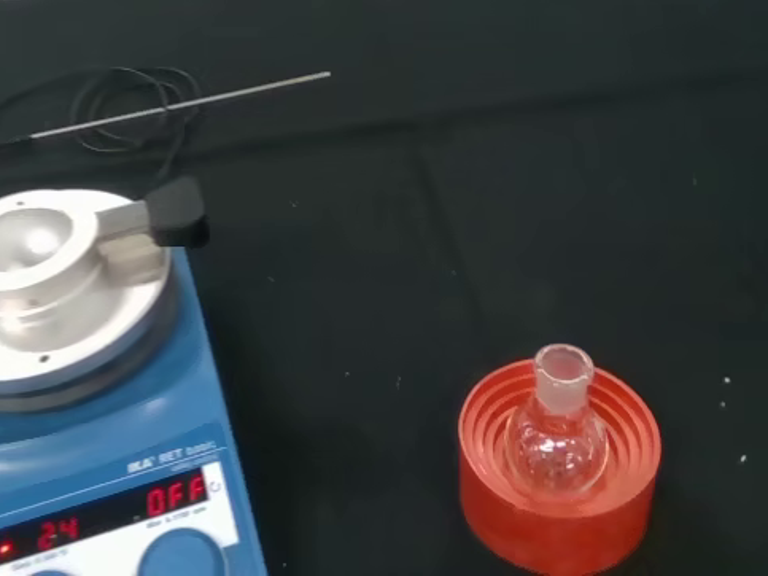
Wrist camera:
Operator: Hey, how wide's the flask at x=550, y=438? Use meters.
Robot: 0.044
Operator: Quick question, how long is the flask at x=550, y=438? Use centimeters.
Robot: 7.5
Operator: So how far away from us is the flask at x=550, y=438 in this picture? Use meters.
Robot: 0.461
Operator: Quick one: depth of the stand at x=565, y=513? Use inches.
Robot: 17.3
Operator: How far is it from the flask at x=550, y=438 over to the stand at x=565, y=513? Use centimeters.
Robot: 3.5
